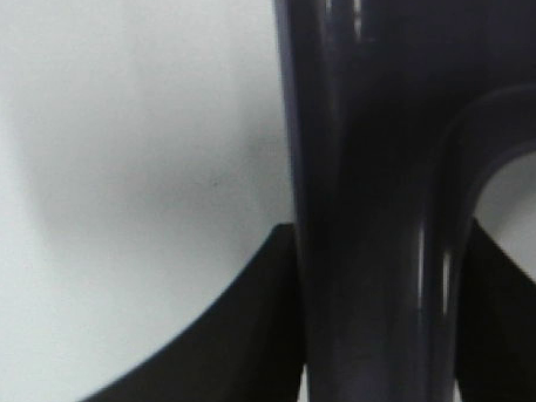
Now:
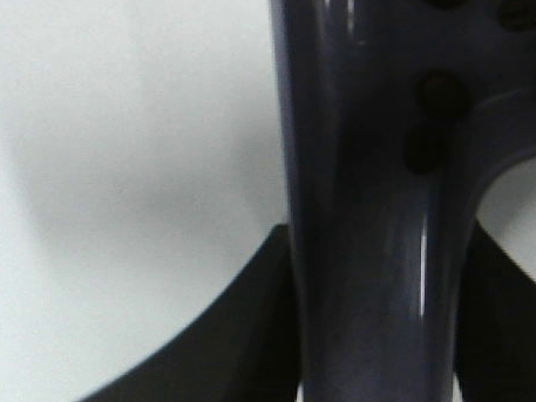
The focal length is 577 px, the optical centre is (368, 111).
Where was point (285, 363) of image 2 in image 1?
on the gripper
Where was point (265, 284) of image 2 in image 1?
on the gripper
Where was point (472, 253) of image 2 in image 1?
on the gripper
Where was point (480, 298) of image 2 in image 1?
on the gripper
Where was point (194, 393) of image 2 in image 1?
on the gripper
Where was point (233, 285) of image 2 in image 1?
on the gripper
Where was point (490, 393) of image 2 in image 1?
on the gripper
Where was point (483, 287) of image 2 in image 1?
on the gripper
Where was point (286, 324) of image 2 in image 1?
on the gripper
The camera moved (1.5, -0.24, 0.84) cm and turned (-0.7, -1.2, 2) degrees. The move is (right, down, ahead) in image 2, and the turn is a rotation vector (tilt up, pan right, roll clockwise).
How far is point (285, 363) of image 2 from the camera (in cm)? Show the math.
Match in image 1: it moves with the camera, so can't triangulate
Estimated depth ≈ 9.9 cm
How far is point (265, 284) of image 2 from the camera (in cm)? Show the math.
Match in image 1: it moves with the camera, so can't triangulate
Estimated depth ≈ 9.2 cm
